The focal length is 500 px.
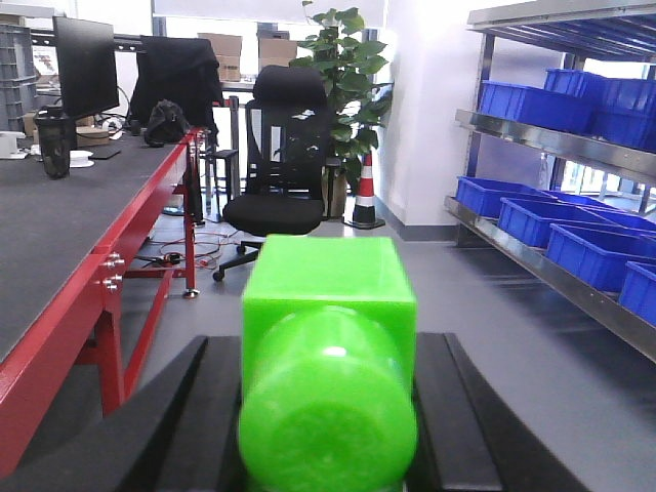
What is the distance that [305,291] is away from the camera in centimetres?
8.9

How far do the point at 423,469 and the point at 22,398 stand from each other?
0.671 meters

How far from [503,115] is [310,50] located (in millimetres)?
1400

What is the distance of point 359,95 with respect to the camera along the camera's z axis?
3299 mm

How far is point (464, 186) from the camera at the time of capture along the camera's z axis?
2.867m

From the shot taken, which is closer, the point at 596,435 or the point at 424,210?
the point at 596,435

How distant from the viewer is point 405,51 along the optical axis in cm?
317.5

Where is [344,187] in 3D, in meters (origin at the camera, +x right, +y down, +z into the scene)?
(0.201, -0.262, 3.517)

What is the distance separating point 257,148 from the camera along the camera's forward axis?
2706 millimetres

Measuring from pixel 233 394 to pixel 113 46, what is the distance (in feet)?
7.105

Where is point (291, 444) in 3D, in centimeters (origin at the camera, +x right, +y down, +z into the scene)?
(-0.4, 3.3, 7.7)

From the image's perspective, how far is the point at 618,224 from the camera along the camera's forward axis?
2.316 meters

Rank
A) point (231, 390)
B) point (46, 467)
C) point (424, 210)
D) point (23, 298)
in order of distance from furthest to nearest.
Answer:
point (424, 210), point (23, 298), point (231, 390), point (46, 467)

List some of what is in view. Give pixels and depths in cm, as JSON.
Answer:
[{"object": "green block", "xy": [328, 297], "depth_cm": 8.8}]

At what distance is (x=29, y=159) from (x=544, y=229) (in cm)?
203.2

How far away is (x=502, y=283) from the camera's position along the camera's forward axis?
2740mm

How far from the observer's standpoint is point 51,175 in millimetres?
1469

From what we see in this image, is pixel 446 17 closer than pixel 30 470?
No
